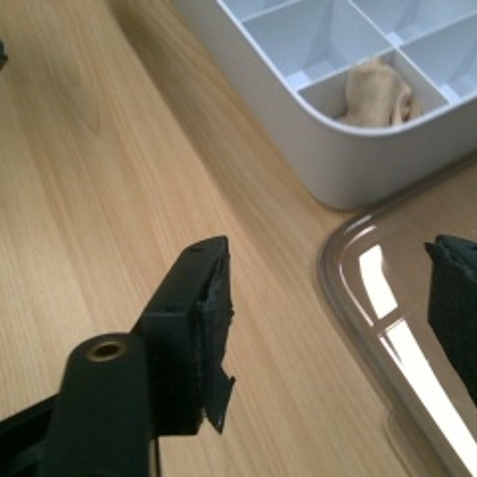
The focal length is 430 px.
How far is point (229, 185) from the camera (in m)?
0.27
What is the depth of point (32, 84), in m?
0.30
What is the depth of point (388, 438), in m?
0.20
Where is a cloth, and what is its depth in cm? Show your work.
Position in the image: (382, 106)
Edge pixels: (346, 92), (412, 92)
Apparent size = 412 - 346 = 66 px
Actual size ~ 3.7 cm
Depth = focal length * actual size / apparent size = 430 * 3.7 / 66 = 24.1 cm
